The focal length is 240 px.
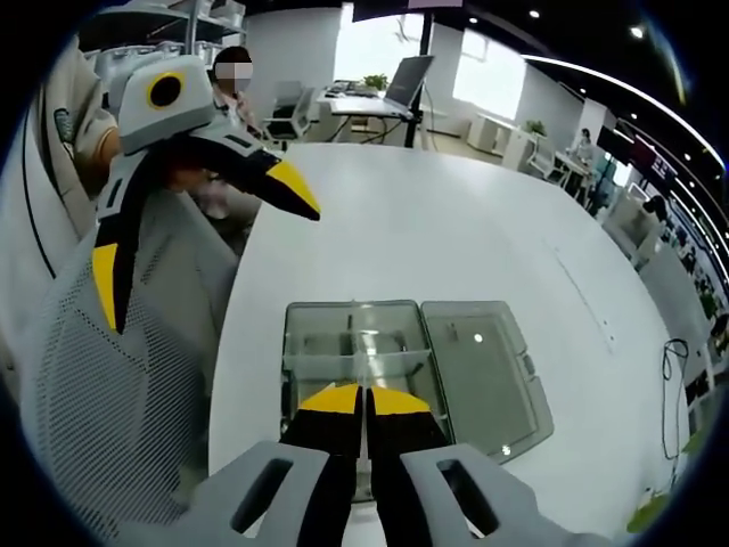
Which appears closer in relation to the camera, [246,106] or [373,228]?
[373,228]

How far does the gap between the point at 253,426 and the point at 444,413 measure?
0.159m

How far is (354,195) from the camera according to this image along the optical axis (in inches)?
16.86

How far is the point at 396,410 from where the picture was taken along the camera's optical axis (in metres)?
0.080

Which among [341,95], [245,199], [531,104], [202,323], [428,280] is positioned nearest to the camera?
[202,323]

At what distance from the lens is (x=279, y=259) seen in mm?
299

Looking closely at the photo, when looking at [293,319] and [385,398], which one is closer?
[385,398]

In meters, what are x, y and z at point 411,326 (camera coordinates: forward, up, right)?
(0.222, -0.045, 0.044)

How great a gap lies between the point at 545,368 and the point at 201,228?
45.1 cm

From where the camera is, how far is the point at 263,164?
0.461 feet

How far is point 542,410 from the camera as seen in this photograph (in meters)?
0.159

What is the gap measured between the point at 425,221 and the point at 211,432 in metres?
0.413

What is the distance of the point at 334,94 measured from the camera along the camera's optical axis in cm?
209.9

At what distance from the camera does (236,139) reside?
14.1 cm

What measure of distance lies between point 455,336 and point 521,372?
8.3 cm

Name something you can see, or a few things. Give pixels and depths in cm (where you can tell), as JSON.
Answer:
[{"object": "box", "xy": [309, 354]}, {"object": "divider", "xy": [367, 362], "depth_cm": 17.8}]

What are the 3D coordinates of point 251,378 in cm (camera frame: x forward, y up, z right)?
(19.3, -9.4, -10.6)

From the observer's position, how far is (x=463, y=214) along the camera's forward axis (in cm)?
42.7
